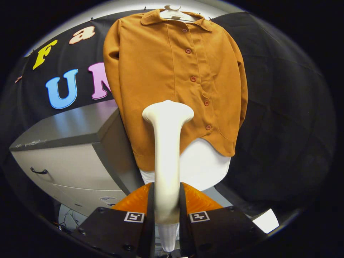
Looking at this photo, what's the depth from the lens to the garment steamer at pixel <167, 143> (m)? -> approximately 0.146 m
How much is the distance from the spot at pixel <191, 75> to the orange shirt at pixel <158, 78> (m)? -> approximately 0.095 m
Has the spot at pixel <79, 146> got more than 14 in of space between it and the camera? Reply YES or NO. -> NO
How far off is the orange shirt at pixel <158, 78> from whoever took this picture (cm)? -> approximately 27.2 cm
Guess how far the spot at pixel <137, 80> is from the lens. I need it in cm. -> approximately 25.8 cm
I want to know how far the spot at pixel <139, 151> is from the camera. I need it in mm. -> approximately 325 mm
